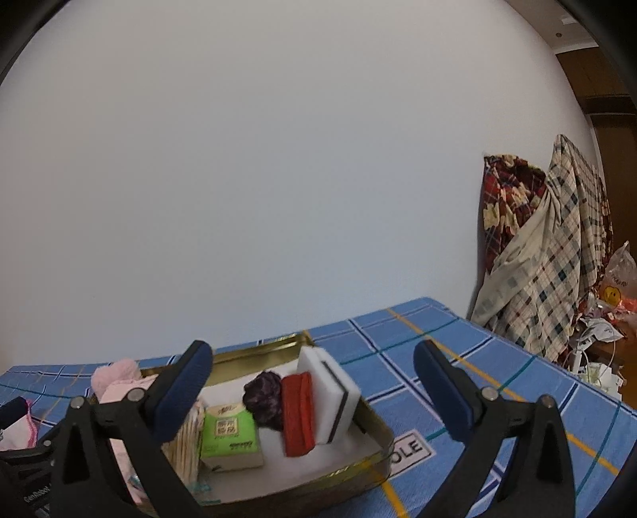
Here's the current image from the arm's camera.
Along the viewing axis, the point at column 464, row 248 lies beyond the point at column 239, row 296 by 4 in.
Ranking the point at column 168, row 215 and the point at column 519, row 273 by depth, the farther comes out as the point at column 519, row 273.
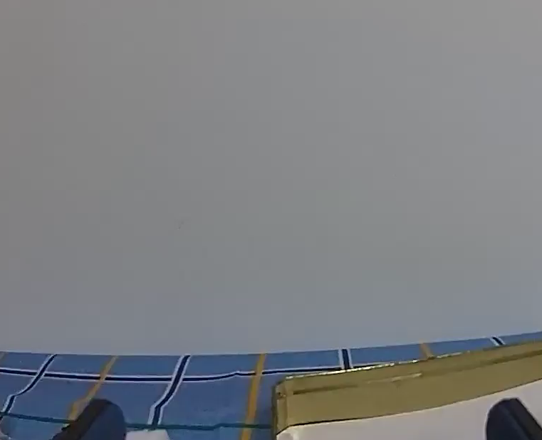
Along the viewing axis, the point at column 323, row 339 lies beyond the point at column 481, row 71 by 2 in.
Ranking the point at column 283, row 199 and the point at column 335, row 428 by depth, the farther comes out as the point at column 283, row 199.
